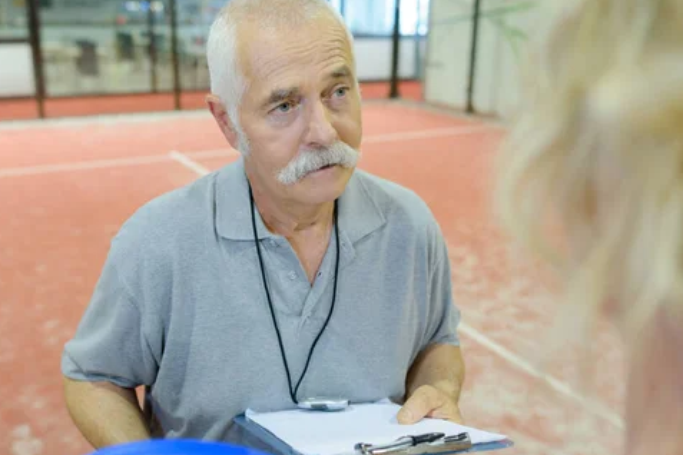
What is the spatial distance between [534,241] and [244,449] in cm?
32

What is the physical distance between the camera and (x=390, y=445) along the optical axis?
1.29m

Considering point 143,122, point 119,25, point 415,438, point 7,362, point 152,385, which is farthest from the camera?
point 119,25

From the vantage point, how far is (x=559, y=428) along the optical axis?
2.98m

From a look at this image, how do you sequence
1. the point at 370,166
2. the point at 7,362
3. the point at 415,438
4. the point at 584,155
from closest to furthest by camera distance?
the point at 584,155, the point at 415,438, the point at 7,362, the point at 370,166

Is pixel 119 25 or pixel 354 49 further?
pixel 119 25

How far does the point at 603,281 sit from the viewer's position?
0.50 meters

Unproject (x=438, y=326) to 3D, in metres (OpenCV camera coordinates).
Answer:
(0.23, 0.24, 1.74)

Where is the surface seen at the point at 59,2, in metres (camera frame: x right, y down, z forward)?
(-4.53, -3.62, 11.62)

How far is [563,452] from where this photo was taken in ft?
9.30

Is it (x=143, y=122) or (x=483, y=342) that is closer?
(x=483, y=342)

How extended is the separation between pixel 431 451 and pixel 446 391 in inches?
13.3

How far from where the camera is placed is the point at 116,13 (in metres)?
12.2

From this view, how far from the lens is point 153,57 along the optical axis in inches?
478

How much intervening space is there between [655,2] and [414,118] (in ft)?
33.7

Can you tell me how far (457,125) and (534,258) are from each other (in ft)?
31.8

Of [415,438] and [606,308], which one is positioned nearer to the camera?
[606,308]

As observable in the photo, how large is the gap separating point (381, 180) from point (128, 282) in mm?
646

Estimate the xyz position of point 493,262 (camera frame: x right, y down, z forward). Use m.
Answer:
(0.97, 0.22, 4.69)

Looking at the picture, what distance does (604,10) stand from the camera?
1.59 ft

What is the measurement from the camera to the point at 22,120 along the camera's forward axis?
31.6ft

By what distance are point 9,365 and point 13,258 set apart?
139 centimetres

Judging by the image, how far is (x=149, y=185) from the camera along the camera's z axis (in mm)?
6275
